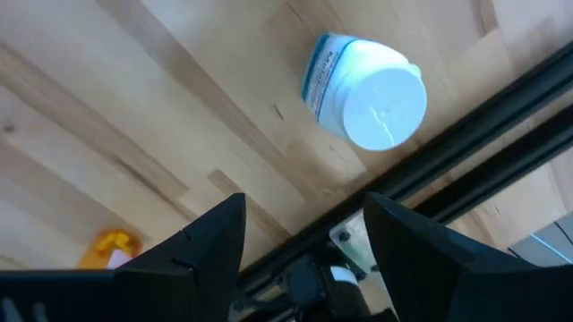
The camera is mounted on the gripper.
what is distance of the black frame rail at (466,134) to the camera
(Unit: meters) The camera is separated from the black frame rail at (466,134) by 0.242 m.
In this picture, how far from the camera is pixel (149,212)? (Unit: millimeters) The distance from the camera to pixel (149,212) is 254 mm.
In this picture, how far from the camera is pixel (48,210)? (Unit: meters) The estimated depth of pixel (48,210) from the camera is 0.243 m.
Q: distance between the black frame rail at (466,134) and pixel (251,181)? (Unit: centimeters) The segment joining the black frame rail at (466,134) and pixel (251,181) has a length of 18.7 cm.
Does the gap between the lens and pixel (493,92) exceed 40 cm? No
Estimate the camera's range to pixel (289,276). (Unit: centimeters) In camera coordinates, pixel (289,276) has a depth of 25.0 cm.
